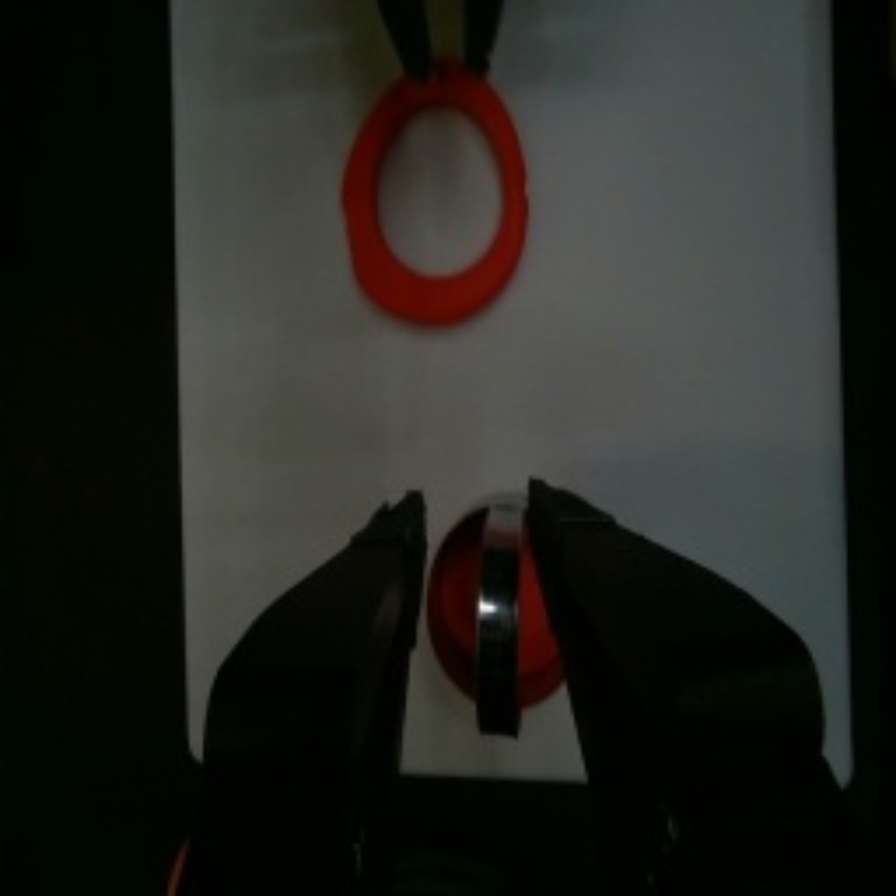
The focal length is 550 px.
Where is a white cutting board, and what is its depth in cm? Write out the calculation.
Pixel: (659, 351)
Edge pixels: (184, 397), (838, 382)
Apparent size = √((838 - 184)² + (397 - 382)²) = 654 px
Physical size ≈ 27.1 cm
Distance from the camera = focal length × physical size / apparent size = 550 × 27.1 / 654 = 22.8 cm
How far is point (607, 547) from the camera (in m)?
0.103
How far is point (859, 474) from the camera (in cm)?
20.8
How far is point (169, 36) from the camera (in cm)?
24.6
